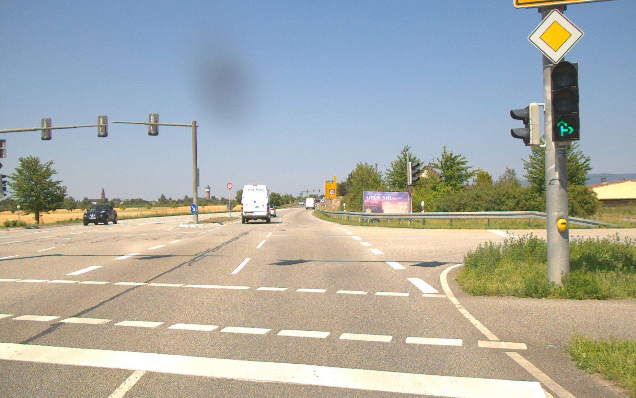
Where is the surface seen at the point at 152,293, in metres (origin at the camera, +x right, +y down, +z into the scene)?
(-2.68, 1.45, 9.02)

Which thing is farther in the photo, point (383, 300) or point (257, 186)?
point (257, 186)

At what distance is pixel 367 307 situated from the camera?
7814 mm

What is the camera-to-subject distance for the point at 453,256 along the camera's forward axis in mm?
14270

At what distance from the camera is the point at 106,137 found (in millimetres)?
37345

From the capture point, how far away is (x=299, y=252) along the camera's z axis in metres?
15.7

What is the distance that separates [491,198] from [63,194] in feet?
161

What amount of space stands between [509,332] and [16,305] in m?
6.87

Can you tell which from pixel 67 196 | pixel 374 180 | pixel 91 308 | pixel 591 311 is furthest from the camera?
pixel 374 180

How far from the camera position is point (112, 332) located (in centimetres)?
633

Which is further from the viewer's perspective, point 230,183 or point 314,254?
point 230,183

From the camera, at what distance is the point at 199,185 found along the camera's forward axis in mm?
36017

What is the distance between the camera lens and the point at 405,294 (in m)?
8.78

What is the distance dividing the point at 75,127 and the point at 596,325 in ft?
119

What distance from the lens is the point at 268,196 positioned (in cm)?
3876

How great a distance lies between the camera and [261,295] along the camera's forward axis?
8.84 metres

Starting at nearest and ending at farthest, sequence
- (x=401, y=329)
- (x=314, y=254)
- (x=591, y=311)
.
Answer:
1. (x=401, y=329)
2. (x=591, y=311)
3. (x=314, y=254)

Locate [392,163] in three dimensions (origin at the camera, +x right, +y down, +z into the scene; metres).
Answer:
(7.83, -3.53, 57.88)

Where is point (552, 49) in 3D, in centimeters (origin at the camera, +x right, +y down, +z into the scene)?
(366, -222, 859)

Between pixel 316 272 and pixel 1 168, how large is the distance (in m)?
32.9

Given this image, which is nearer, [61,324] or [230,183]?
[61,324]

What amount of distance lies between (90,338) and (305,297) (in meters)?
3.33

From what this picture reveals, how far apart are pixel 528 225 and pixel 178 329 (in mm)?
22070
